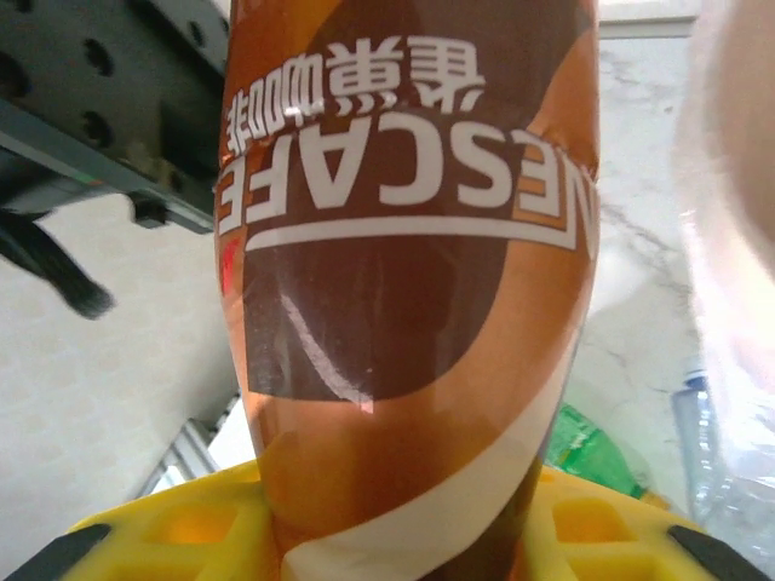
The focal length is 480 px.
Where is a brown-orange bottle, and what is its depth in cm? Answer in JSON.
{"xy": [399, 303], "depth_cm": 5.4}
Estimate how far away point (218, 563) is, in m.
0.055
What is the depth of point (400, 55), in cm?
5.5
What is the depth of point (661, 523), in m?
0.064
